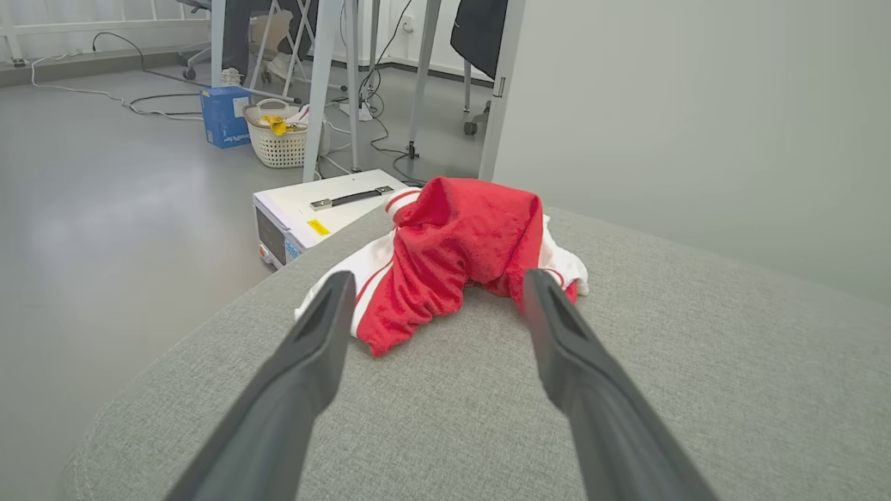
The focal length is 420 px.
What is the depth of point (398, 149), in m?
1.553
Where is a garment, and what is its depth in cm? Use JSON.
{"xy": [471, 237], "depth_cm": 27.8}
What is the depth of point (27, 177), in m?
1.187
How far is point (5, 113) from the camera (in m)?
1.570
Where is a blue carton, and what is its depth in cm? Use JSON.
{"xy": [227, 100], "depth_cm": 133.9}
